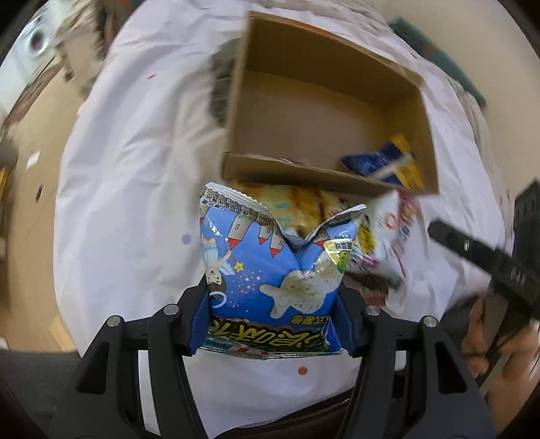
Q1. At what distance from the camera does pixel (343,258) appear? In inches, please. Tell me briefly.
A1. Pixel (343,258) sits 3.5 in from the camera.

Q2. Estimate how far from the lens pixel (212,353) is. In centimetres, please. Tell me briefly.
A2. Looking through the camera, pixel (212,353) is about 16.7 cm away.

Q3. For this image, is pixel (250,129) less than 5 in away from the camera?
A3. Nope.

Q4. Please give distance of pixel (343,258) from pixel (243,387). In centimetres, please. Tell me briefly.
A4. The distance separating pixel (343,258) and pixel (243,387) is roughly 18.2 cm.

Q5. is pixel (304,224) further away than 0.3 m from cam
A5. Nope.

